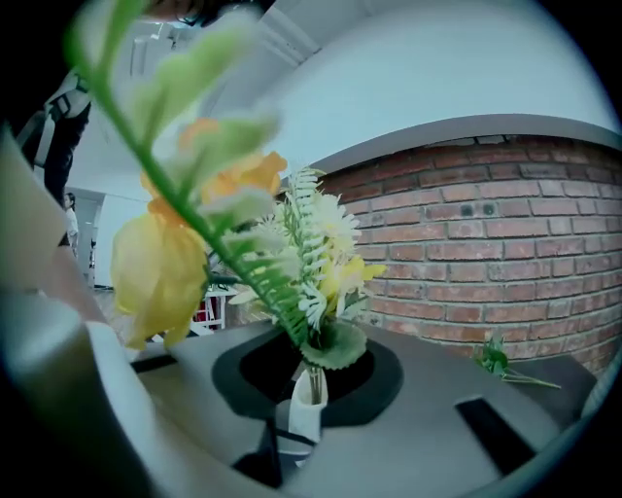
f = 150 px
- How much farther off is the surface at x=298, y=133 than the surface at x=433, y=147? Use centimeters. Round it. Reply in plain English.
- Relative to the surface at x=433, y=147, the surface at x=298, y=133 is further back by 26 centimetres.
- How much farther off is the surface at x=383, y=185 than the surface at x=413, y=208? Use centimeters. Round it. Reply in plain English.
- Relative to the surface at x=413, y=208, the surface at x=383, y=185 is further back by 7 centimetres.
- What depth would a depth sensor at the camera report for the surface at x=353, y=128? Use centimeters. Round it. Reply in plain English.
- The surface at x=353, y=128 is at a depth of 42 centimetres.
